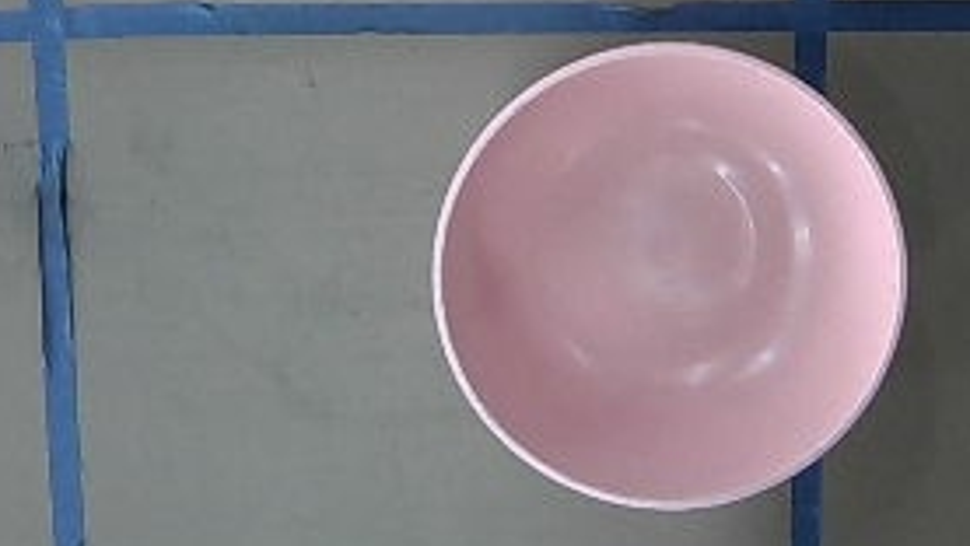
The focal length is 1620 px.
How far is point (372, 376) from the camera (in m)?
0.52
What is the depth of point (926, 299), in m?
0.52
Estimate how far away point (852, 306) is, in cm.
47.6
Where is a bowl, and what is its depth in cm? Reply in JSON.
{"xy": [674, 271], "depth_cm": 50.7}
